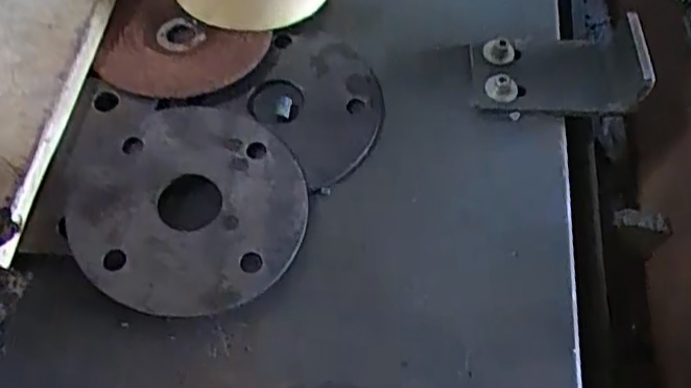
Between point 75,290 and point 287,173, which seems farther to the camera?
point 287,173

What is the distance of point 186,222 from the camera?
0.298 meters

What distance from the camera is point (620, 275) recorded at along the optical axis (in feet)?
1.366

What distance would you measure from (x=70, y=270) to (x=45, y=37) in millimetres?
132

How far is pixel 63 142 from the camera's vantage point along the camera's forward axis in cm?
31.7

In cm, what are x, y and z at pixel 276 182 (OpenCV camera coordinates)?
(-3.4, -0.6, 31.5)

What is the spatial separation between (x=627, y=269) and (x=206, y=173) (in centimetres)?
27.2

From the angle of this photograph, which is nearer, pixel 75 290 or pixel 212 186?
pixel 75 290

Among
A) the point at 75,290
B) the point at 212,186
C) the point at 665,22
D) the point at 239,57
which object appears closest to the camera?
the point at 75,290

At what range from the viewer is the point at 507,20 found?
0.551 metres

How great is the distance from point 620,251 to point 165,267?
285 mm

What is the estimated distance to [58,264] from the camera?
290 millimetres

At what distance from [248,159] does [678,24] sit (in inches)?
11.59

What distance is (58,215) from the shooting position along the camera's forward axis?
0.968 ft

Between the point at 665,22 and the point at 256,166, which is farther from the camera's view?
the point at 665,22

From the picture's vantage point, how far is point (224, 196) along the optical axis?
310mm

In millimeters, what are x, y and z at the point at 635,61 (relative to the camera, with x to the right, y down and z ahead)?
(149, -69, 333)

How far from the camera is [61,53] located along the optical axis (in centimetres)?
33.5

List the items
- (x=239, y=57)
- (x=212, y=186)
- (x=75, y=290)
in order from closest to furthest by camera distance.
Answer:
(x=75, y=290) → (x=212, y=186) → (x=239, y=57)

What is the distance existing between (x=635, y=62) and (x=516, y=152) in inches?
3.09

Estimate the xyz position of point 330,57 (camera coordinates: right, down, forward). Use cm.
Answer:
(-0.8, -7.6, 36.1)

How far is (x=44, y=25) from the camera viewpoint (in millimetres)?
341

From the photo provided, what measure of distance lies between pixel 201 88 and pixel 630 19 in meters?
0.229
